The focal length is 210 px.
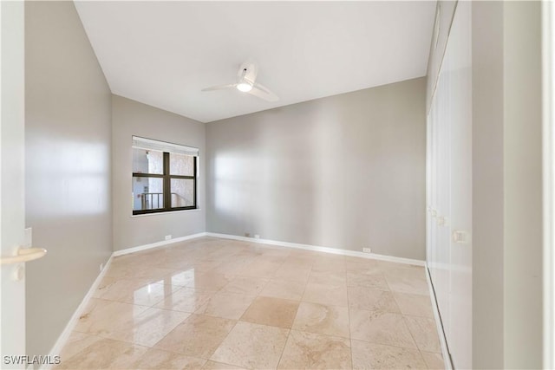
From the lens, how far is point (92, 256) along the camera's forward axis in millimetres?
2484

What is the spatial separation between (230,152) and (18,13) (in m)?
4.45

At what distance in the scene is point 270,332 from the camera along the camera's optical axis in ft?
5.81

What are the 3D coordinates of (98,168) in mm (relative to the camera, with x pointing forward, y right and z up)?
(2812, -2418, 223)

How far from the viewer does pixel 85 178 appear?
235cm

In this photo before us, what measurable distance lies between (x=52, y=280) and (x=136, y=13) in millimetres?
2456

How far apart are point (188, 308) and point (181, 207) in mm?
3327

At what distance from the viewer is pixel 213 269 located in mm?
3203

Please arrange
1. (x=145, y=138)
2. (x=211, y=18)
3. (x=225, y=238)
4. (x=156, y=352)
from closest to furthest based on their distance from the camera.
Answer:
(x=156, y=352) < (x=211, y=18) < (x=145, y=138) < (x=225, y=238)

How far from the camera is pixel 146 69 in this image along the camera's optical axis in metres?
2.96

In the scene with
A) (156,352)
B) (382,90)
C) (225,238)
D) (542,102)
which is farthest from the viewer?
(225,238)

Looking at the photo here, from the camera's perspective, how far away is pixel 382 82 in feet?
11.2

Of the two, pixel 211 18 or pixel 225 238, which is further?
pixel 225 238

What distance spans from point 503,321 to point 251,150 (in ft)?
14.9

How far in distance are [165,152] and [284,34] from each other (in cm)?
357

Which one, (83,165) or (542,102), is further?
(83,165)

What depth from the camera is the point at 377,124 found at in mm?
3531

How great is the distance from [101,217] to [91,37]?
7.35ft

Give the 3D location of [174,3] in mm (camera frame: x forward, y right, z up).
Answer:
(1922, -948, 1673)

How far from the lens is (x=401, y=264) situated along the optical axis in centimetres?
328

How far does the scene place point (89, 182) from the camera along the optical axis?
2.48 metres

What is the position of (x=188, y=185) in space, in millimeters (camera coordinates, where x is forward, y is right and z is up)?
(5285, -2256, 0)
